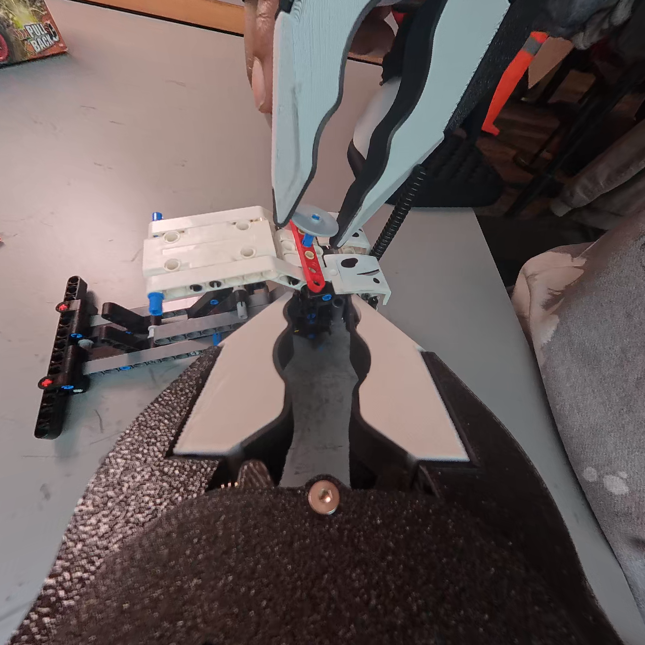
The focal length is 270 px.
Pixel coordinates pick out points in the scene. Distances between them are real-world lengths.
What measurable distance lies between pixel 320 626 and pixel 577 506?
0.720 ft

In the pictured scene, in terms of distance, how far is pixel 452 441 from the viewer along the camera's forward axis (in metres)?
0.066

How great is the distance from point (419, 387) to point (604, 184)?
1454mm

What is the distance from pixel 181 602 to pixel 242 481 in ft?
0.063

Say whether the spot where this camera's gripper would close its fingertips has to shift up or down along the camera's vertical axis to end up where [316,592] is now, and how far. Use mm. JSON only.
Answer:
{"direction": "down", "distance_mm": 55}

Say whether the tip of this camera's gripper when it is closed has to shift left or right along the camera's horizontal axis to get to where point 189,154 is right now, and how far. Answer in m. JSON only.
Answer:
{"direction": "left", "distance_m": 0.138}

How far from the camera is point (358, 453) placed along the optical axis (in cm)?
7.7

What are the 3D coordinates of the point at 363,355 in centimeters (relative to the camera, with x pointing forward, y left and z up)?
(9.9, -1.5, -1.2)

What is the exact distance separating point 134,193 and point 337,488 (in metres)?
0.295

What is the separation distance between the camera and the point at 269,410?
2.87 inches

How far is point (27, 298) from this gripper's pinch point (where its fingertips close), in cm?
20.0

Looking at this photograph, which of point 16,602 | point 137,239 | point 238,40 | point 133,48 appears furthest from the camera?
point 238,40

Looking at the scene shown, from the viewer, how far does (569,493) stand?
172mm

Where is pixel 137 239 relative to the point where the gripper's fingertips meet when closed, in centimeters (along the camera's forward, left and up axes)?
(6.6, 15.0, 5.3)

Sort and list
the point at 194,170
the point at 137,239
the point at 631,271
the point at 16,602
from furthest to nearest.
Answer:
1. the point at 194,170
2. the point at 137,239
3. the point at 631,271
4. the point at 16,602

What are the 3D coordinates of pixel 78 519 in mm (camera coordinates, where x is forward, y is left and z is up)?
(52, 47, -38)

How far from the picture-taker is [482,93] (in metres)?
0.108

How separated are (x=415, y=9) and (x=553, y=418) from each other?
0.254m

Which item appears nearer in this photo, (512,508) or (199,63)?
(512,508)

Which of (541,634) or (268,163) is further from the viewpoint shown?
(268,163)

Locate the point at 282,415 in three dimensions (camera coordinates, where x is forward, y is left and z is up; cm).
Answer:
(7.2, 1.1, -2.5)

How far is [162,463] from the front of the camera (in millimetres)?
61

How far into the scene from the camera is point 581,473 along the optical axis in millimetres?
169

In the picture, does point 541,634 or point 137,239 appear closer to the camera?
point 541,634

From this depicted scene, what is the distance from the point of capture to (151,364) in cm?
17.1

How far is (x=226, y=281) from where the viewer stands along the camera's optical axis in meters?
0.119

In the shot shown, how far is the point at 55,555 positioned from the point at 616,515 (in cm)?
29.0
